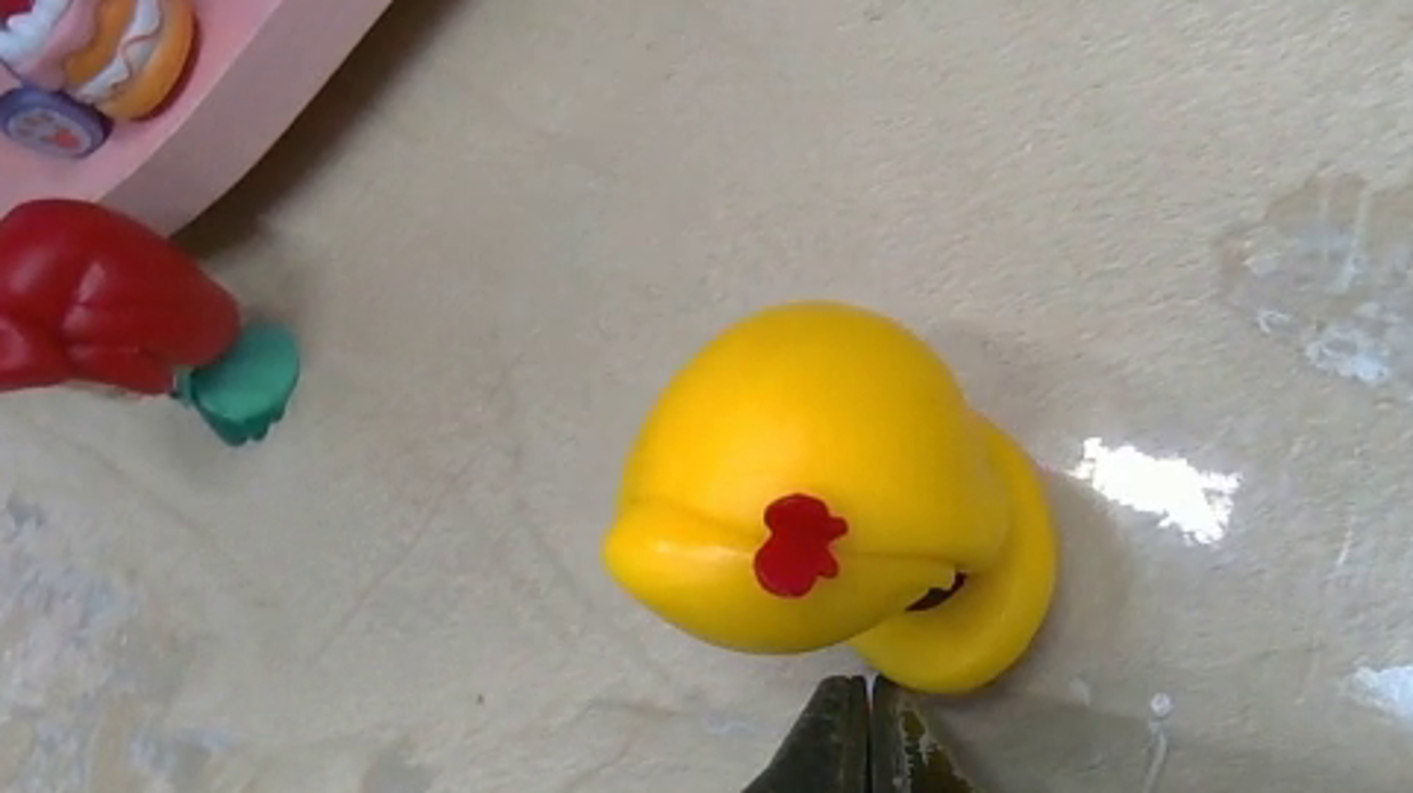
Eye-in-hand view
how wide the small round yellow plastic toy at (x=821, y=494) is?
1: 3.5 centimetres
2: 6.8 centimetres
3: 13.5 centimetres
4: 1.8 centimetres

1

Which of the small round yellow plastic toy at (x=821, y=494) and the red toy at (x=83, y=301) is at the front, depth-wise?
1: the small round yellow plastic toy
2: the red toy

1

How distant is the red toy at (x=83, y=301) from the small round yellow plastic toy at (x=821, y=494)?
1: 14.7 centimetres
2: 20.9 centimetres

1

